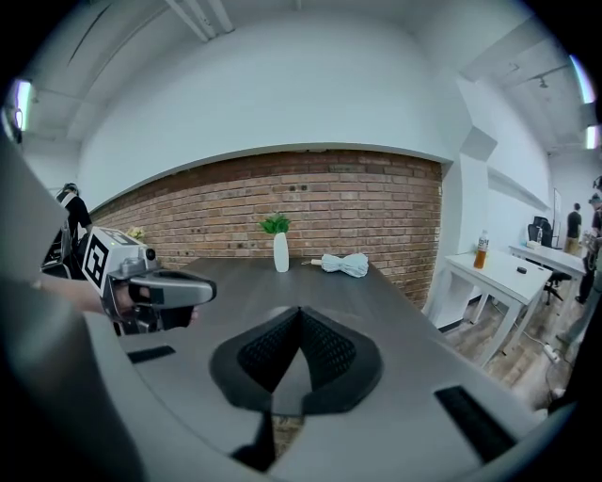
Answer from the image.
Distance from camera to pixel 191,205 minus distance to pixel 355,269: what is it? Answer: Around 28.7 cm
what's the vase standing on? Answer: a dark grey table
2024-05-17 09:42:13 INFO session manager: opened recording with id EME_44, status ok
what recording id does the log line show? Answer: the recording id is EME_44.
Give the depth of the spot at 346,265 relative to the camera. Answer: Around 64.3 cm
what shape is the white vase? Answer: it's tall and slim with rounded sides.
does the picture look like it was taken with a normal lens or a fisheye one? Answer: it looks like a fisheye, with strong curving and dark corners.
What's the 3D distance the spot at 346,265 to pixel 355,269? Answer: Around 4.4 cm
